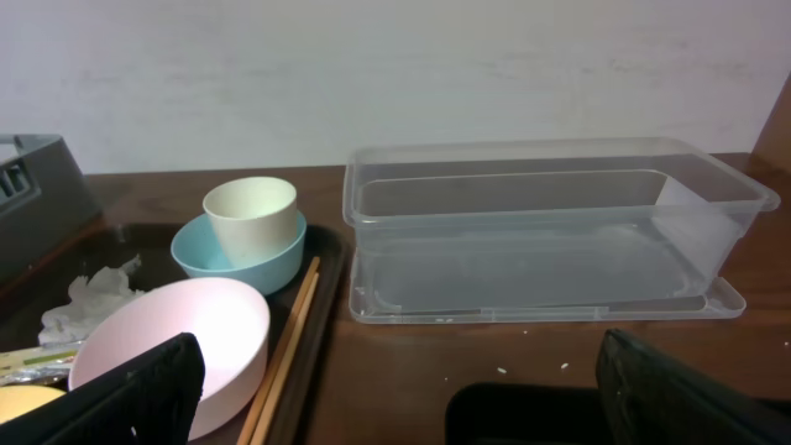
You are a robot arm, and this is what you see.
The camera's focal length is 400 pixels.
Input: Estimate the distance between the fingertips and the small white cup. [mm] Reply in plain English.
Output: Distance is 308 mm.
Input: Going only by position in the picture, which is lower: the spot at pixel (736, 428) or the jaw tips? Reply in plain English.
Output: The spot at pixel (736, 428) is lower in the picture.
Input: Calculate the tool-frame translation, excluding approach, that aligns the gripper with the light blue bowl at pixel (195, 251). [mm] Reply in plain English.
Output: It's 181 mm left and 106 mm down.
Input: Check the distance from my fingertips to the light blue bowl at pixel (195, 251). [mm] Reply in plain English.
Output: Something like 325 mm.
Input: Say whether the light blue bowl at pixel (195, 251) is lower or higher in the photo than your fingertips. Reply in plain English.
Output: The light blue bowl at pixel (195, 251) is higher in the photo.
